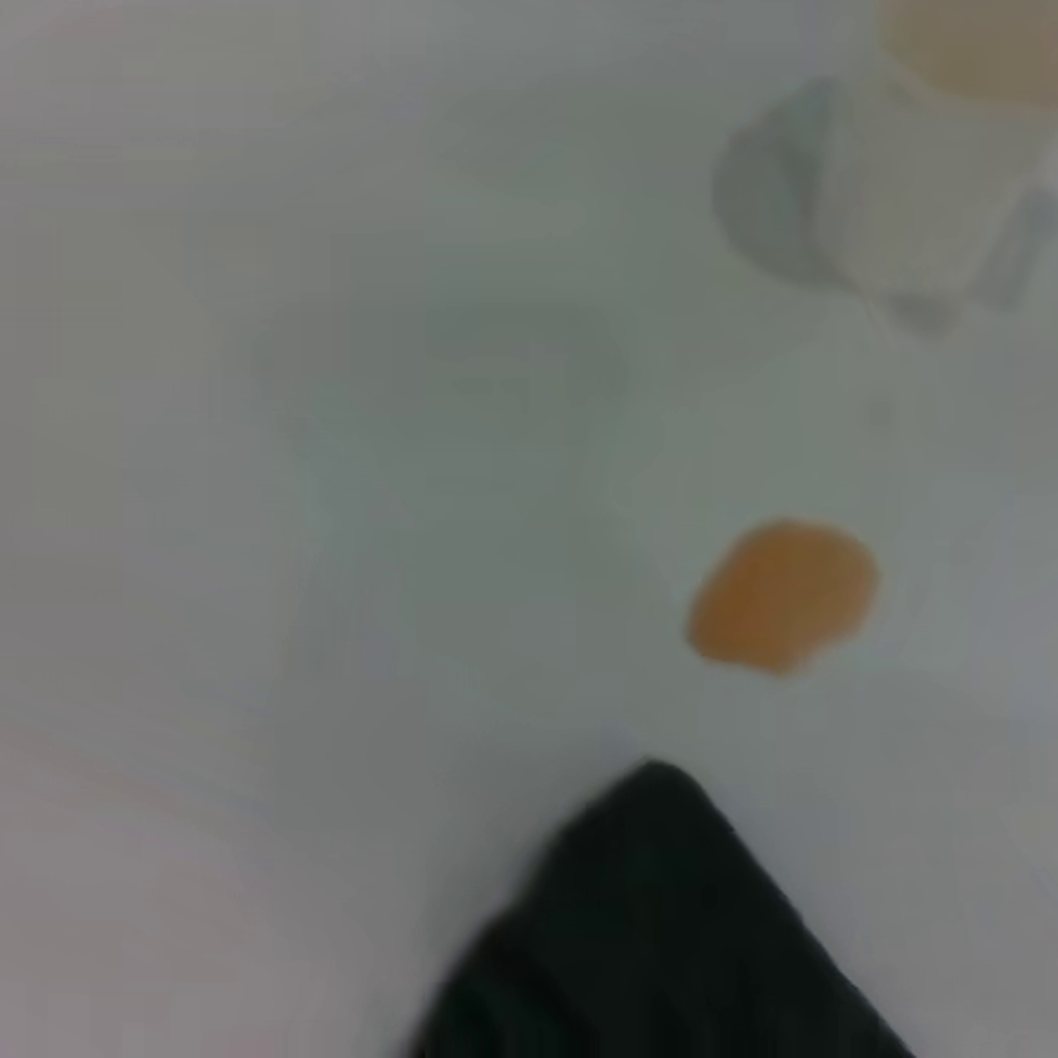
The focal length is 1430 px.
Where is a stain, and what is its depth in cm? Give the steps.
Pixel: (778, 593)
Edge pixels: (706, 579), (868, 613)
Size in the image = √((868 − 706)² + (613 − 579)²) = 166 px
Physical size ≈ 4.2 cm
Distance = focal length × physical size ÷ size in the image = 1430 × 4.2 ÷ 166 = 36.2 cm
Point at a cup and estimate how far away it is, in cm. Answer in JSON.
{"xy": [955, 123], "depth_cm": 36.3}
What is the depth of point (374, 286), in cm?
40.6
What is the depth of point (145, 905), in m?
0.298
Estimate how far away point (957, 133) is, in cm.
36.6
